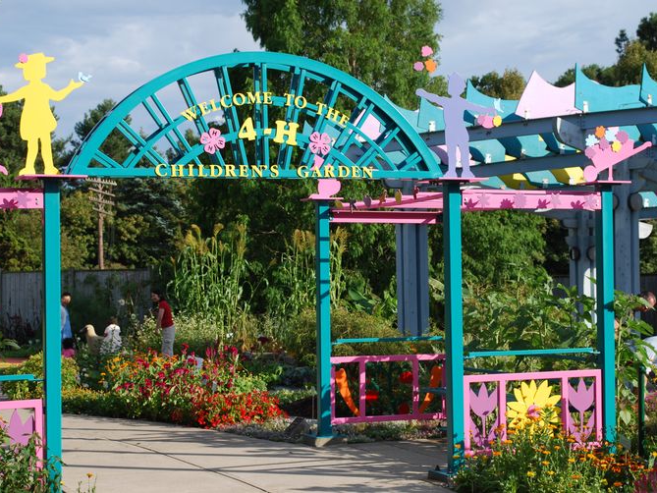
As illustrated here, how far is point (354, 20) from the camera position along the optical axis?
80.6 feet

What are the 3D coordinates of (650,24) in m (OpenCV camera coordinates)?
(13.30, -9.18, 42.21)

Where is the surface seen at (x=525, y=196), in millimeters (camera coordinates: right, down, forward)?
(1538, -387, 7977)

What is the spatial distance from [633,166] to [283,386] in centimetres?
544

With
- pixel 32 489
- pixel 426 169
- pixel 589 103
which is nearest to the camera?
pixel 32 489

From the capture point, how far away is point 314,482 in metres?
7.38

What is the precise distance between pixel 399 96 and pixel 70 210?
18.7 metres

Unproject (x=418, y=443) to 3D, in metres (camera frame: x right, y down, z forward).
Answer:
(0.81, 1.77, 9.23)

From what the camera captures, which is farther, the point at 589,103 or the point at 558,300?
the point at 589,103

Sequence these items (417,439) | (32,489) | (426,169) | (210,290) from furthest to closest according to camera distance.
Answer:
(210,290), (417,439), (426,169), (32,489)

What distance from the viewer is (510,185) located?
1561 centimetres

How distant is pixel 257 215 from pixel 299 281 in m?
6.11

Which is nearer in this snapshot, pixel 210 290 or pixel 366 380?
pixel 366 380

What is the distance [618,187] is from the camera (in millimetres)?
11367

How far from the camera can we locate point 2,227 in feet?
106

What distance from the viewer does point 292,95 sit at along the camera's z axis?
703 centimetres

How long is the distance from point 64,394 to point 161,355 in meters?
1.49

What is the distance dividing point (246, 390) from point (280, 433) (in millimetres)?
1467

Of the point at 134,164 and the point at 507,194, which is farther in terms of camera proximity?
the point at 507,194

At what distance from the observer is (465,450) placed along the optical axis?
24.5 ft

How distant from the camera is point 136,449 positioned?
9.05 metres

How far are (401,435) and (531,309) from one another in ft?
5.57

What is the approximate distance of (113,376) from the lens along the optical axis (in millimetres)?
11736
